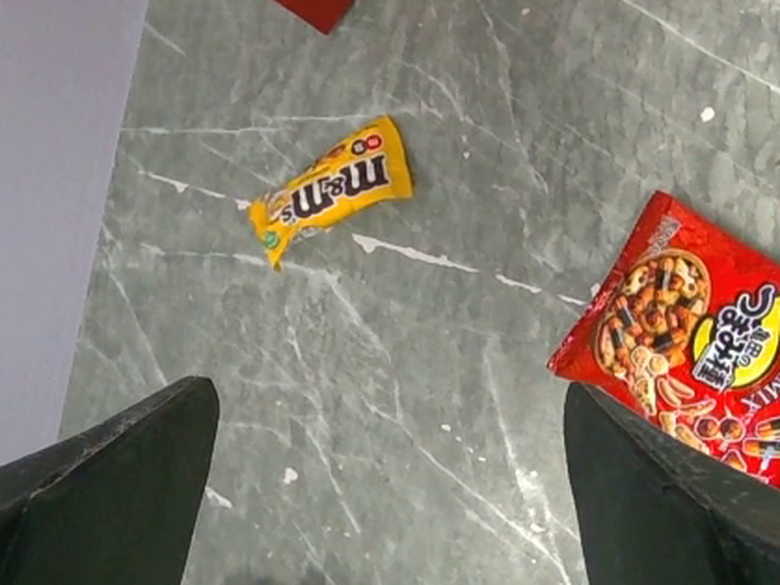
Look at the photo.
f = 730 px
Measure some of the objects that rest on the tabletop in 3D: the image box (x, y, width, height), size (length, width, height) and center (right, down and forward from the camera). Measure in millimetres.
yellow candy packet: [248, 116, 163, 154]; [124, 57, 32]; [-43, -64, 502] mm

